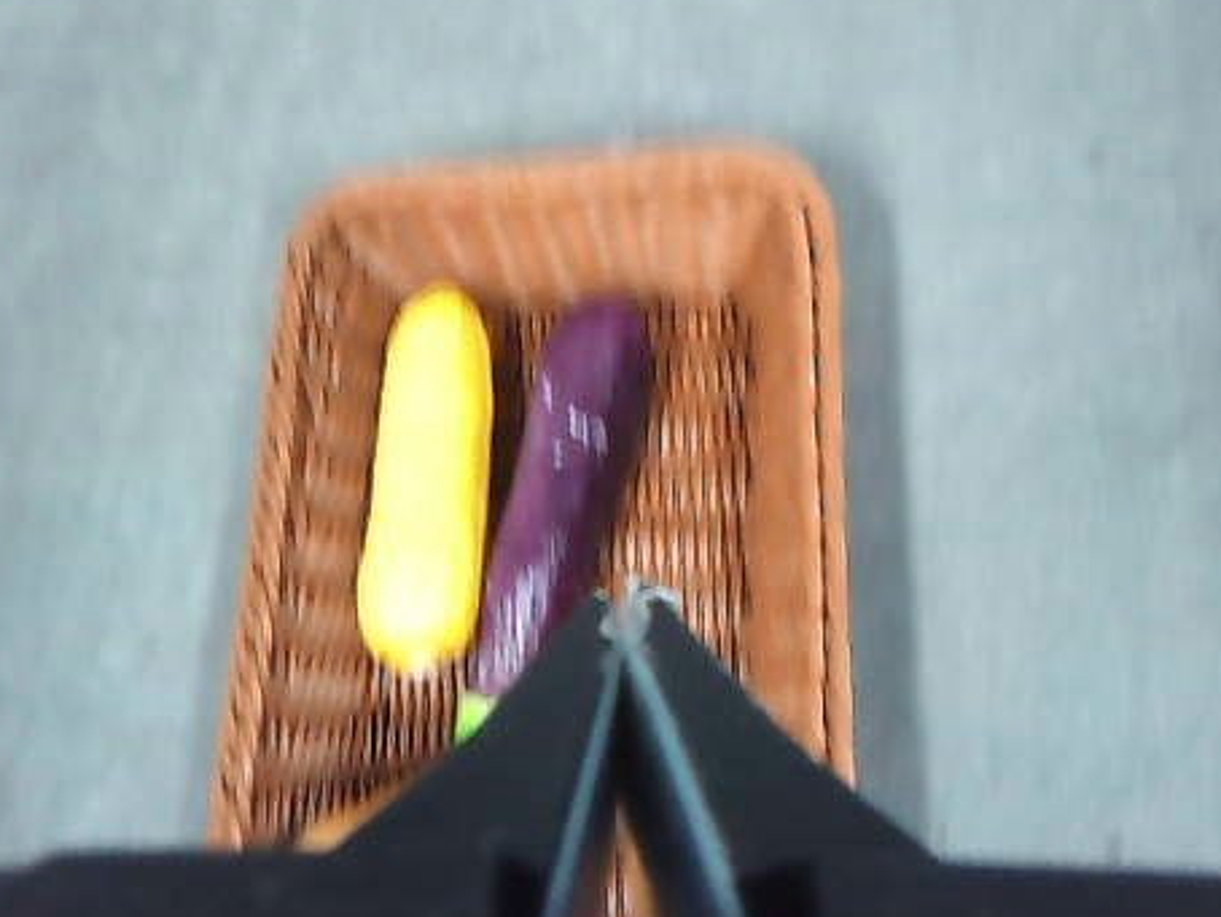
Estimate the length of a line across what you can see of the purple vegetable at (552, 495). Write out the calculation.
Physical size ≈ 3.5 cm
Opposite edges: (512, 485), (614, 511)
Apparent size = √((614 − 512)² + (511 − 485)²) = 105 px
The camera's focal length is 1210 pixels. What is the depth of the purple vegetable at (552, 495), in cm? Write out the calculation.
Depth = focal length × physical size / apparent size = 1210 × 3.5 / 105 = 40.3 cm
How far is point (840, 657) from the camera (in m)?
0.358
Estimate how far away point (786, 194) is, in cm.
40.5
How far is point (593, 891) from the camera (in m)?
0.098
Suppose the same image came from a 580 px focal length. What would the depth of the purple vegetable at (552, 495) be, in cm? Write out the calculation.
Depth = focal length × physical size / apparent size = 580 × 3.5 / 105 = 19.3 cm
